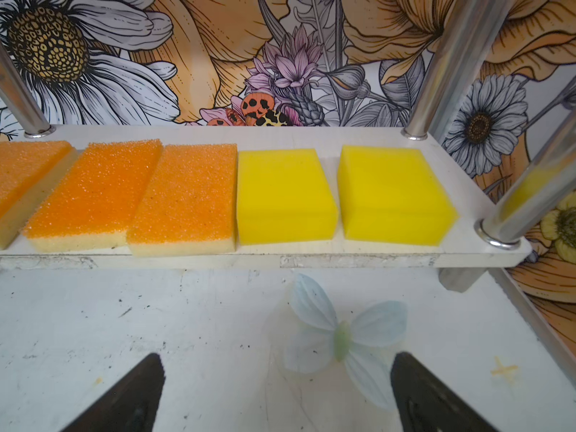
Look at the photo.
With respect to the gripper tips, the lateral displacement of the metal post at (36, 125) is 11.2 inches left.
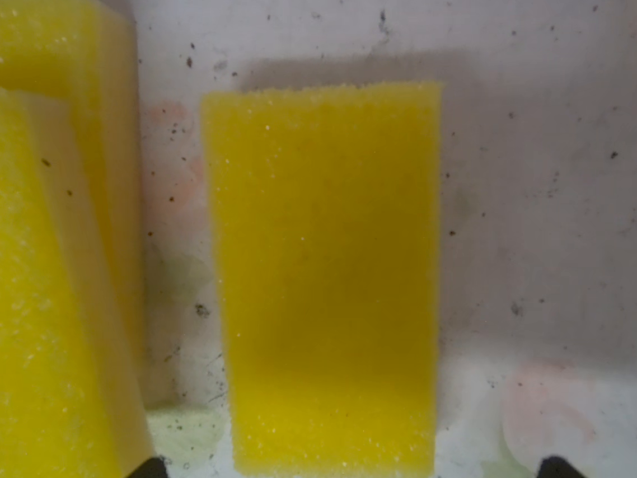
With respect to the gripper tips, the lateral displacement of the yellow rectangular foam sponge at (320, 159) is 0.4 inches left.
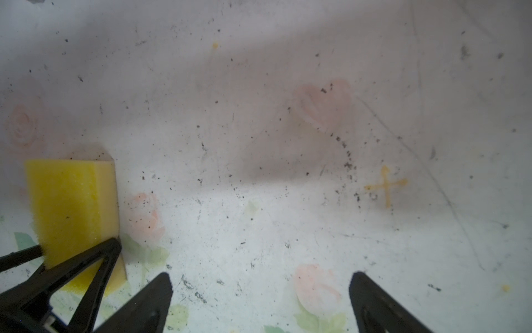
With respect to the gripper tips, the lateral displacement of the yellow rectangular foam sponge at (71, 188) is 6.3 inches left.
